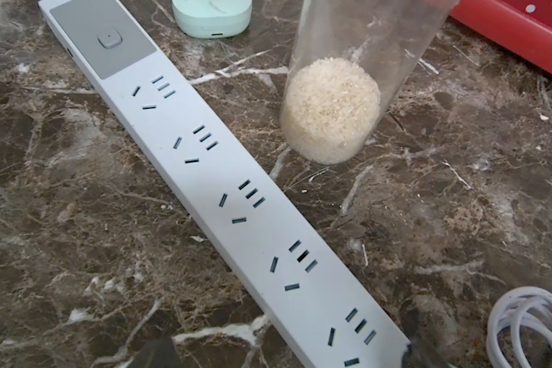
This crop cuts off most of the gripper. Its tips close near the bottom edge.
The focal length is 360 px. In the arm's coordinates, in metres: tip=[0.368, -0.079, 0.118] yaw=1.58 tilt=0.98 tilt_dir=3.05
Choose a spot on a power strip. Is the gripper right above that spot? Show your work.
Power strip: pixel (346, 341)
Going straight down, the gripper lands at: (257, 363)
Error right in the picture ≈ 0.041 m
Error up in the picture ≈ 0.008 m
Picture right, in the arm's axes = (cos(yaw), sin(yaw)) = (cos(1.58), sin(1.58)) = (-0.009, 1.000)
Picture up, in the arm's axes = (-sin(yaw), cos(yaw)) = (-1.000, -0.009)
Move = error right · picture right + error up · picture up = 0.041 · (-0.009, 1.000) + 0.008 · (-1.000, -0.009) = (-0.008, 0.041) m
Target = tip + move = (0.368, -0.079) + (-0.008, 0.041) = (0.360, -0.038) m
Length of the move = √((-0.008)² + 0.041²) = 0.042 m
Lined up (within 0.02 m)? 0.042 ≥ 0.02, so no
